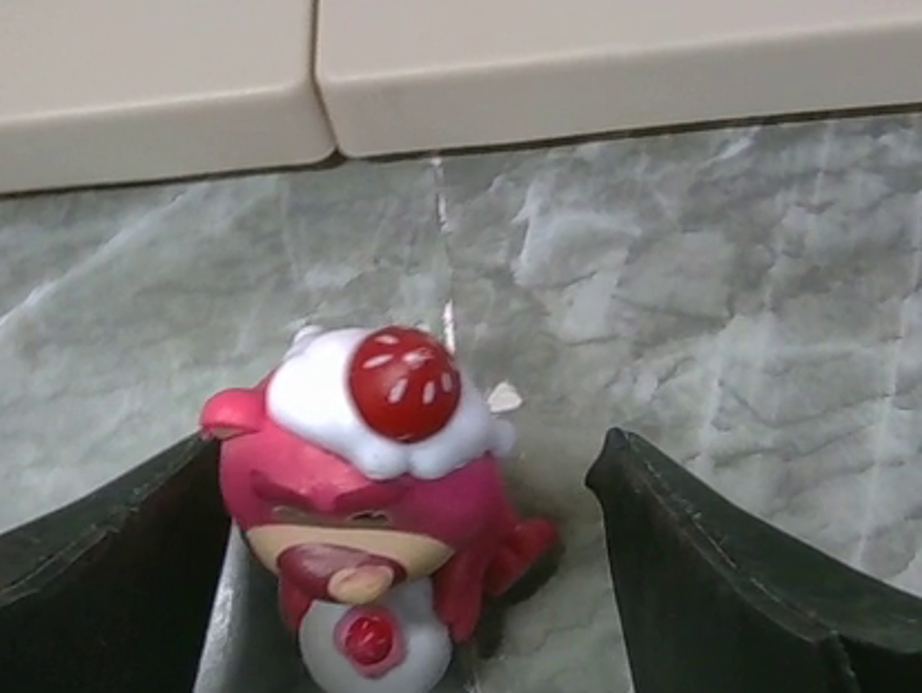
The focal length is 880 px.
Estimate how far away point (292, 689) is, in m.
0.146
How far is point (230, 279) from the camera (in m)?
0.176
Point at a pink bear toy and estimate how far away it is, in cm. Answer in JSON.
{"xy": [361, 475], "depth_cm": 10.2}
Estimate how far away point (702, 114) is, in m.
0.166
